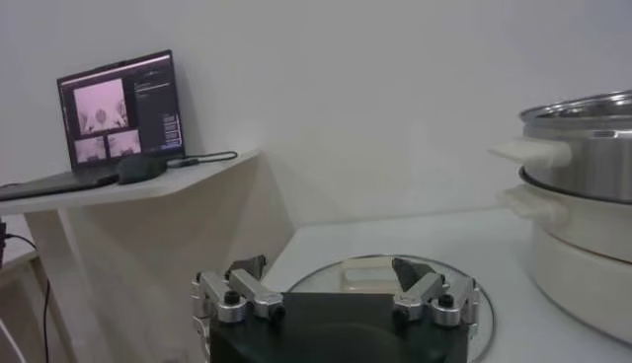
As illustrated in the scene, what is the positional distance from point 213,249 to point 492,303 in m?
0.69

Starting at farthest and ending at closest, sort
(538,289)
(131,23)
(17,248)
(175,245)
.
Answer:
(17,248) → (175,245) → (131,23) → (538,289)

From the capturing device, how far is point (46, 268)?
0.80 meters

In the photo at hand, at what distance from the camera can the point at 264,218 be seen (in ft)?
2.70

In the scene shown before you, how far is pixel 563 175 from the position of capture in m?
0.32

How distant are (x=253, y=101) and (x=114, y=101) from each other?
355mm

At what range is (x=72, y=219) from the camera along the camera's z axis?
37.69 inches

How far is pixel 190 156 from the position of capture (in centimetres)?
77.7

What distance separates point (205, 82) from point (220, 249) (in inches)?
16.93

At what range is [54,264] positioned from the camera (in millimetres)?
799

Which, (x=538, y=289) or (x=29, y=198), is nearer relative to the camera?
(x=538, y=289)

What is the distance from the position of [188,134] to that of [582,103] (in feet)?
2.55

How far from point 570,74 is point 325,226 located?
1.904ft

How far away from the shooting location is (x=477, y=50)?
637 millimetres

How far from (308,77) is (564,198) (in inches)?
21.16

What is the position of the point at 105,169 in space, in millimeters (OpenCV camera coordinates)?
(-469, -30, 711)

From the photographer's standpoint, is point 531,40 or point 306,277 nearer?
point 306,277

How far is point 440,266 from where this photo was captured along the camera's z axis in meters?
0.51

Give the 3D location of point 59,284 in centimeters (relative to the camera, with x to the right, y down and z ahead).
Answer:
(-65.2, 25.7, 81.2)

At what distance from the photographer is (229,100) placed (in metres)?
0.77

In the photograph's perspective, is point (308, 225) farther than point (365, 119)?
Yes

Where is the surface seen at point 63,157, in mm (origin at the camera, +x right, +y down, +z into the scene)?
(-716, -72, 906)

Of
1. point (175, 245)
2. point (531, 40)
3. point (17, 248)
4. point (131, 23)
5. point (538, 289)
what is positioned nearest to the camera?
point (538, 289)
